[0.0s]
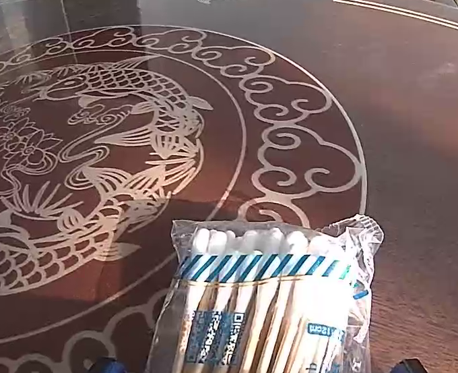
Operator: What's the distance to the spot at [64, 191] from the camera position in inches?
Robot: 7
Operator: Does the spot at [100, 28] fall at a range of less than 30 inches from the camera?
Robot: Yes
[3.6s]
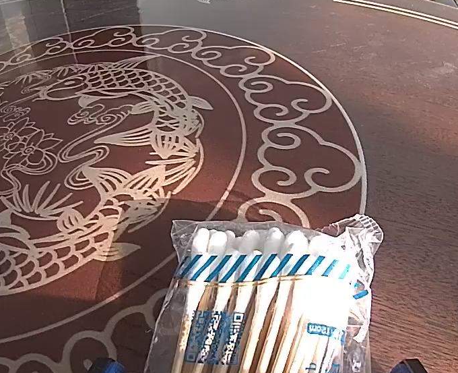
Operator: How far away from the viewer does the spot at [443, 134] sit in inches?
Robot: 8
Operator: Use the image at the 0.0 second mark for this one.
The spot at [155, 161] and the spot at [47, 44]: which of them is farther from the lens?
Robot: spot at [47, 44]
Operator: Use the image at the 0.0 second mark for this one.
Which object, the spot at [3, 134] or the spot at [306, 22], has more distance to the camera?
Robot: spot at [306, 22]
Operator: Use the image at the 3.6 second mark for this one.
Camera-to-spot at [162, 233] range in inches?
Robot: 6
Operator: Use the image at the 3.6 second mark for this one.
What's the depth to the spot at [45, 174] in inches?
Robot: 7
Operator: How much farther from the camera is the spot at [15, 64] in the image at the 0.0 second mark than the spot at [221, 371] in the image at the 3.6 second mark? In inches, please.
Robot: 8
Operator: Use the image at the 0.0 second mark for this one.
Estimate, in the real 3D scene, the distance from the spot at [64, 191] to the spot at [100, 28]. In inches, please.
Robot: 8
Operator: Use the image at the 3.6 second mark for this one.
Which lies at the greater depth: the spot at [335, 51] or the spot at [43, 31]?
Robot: spot at [43, 31]
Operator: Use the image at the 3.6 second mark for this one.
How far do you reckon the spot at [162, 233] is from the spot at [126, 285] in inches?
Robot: 1
